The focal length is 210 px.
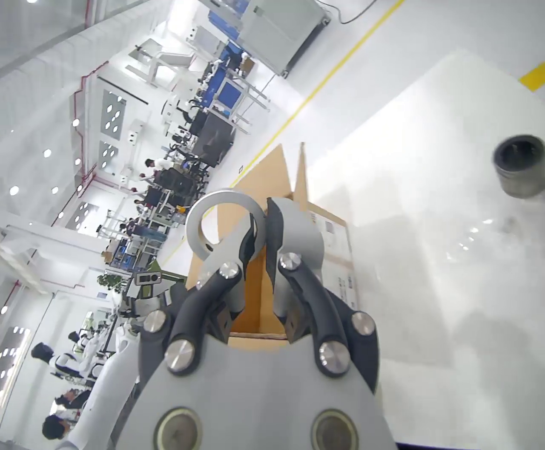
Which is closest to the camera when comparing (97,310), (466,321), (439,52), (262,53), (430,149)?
(466,321)

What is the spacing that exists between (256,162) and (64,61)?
4.49 meters

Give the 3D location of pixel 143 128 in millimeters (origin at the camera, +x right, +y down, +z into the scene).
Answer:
(-3490, -2533, 5797)

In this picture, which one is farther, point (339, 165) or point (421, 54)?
point (421, 54)

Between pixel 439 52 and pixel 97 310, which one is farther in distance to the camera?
pixel 97 310

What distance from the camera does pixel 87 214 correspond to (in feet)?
19.05

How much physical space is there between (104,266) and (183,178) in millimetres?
3114

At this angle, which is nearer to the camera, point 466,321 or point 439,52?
point 466,321

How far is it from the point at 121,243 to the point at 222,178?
11.037 ft

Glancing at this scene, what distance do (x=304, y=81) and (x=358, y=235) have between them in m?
2.77

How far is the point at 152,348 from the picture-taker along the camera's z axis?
0.06 m

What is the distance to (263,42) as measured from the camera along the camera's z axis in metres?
2.78

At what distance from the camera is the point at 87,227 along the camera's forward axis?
5.70m

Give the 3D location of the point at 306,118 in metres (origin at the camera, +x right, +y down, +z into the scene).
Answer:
(0.460, -1.042, 2.162)

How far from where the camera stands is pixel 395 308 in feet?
1.01

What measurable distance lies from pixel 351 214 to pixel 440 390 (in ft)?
1.03

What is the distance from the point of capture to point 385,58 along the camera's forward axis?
1.42 m

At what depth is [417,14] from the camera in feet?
4.16

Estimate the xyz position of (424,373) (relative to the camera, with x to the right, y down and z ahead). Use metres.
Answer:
(0.217, 0.212, 0.246)

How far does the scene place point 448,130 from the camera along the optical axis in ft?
1.06

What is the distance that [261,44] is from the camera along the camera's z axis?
279.4cm

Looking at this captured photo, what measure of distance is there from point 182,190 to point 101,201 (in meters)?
3.52

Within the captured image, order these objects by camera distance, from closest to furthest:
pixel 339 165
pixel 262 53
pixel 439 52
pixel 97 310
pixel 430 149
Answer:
pixel 430 149, pixel 339 165, pixel 439 52, pixel 262 53, pixel 97 310
